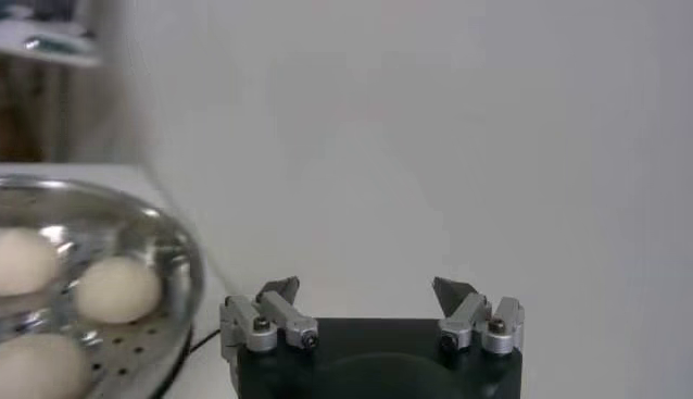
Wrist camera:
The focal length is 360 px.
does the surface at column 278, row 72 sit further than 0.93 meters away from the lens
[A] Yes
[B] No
B
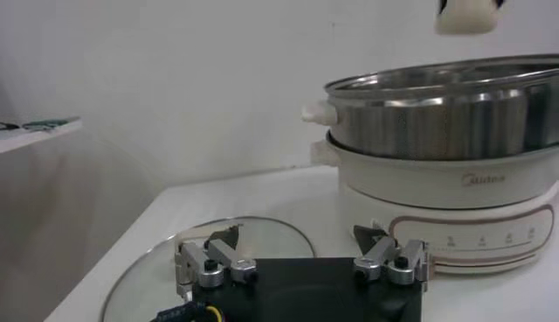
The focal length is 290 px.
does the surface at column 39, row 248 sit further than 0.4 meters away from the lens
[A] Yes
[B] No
A
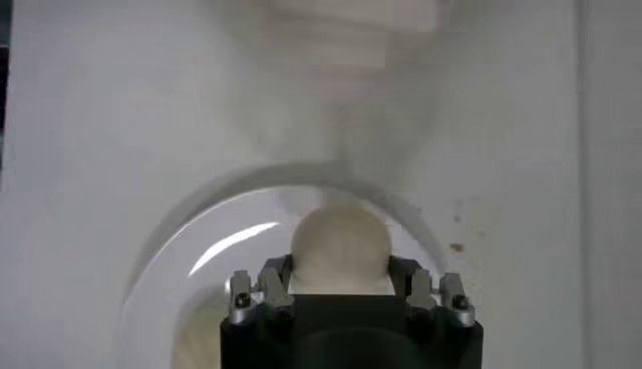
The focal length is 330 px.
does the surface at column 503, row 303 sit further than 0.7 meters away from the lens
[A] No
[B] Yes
A
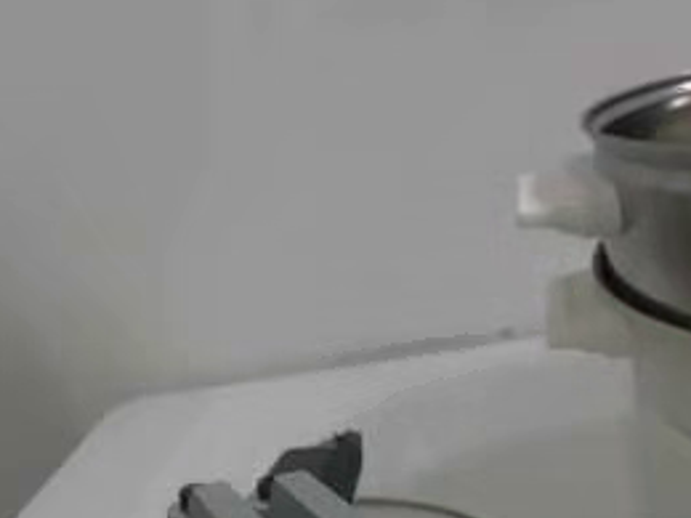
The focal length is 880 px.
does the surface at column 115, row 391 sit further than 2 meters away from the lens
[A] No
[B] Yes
A
